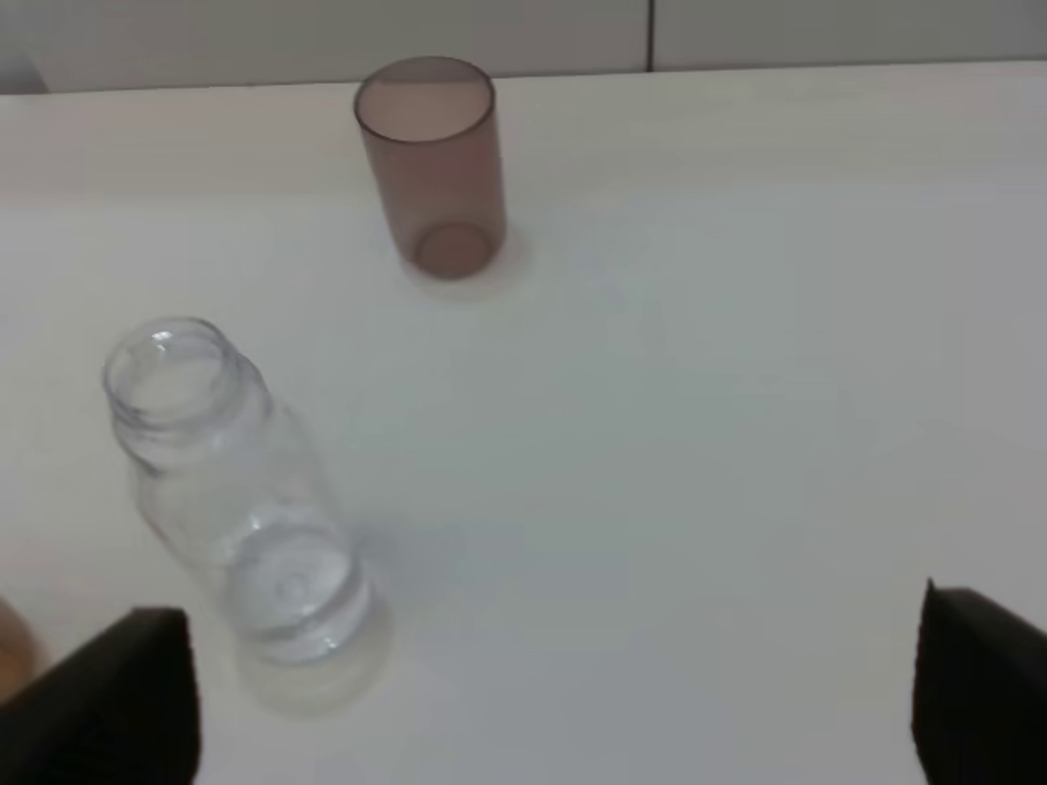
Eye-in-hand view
Q: Check whether the width of the pinkish cup near <429, 164> is under 10 cm.
A: yes
Q: Give me the longest visible dimension of the pinkish cup near <429, 164>.
A: Maybe 11.8 cm.
Q: Compute the depth of the amber cup near <8, 646> in camera coordinates.
A: 41.3 cm.
